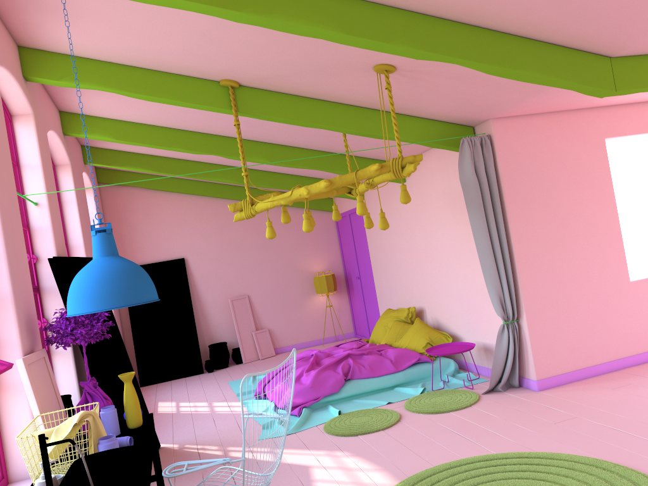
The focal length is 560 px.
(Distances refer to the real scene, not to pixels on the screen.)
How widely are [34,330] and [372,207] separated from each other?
6484 millimetres

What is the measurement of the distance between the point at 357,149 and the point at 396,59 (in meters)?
2.98

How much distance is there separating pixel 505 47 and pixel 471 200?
214 cm

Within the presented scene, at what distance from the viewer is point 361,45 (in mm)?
3896

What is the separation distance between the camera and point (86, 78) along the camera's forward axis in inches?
205

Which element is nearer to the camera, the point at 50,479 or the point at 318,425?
the point at 50,479

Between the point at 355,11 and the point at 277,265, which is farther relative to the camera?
the point at 277,265

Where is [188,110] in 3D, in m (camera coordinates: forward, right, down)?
(6.55, -1.58, -1.62)

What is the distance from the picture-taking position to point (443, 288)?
7623 millimetres

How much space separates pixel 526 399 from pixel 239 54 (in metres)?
4.35

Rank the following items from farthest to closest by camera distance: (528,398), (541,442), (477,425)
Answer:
1. (528,398)
2. (477,425)
3. (541,442)

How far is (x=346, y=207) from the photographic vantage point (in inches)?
431

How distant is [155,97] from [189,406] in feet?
14.8

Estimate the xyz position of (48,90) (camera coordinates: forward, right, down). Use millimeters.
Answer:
(6260, -3074, -1770)

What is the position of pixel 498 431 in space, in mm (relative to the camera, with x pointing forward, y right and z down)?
(4971, 1544, 1610)

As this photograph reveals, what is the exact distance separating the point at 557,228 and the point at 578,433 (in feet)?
7.67

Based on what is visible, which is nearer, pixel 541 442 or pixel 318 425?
pixel 541 442

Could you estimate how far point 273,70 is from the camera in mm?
5154

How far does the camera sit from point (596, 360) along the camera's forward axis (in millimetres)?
6148

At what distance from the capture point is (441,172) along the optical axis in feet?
23.5

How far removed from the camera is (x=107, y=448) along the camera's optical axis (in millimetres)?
3067

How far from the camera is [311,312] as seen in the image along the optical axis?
37.7ft

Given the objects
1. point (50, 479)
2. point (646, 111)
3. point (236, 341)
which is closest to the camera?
point (50, 479)
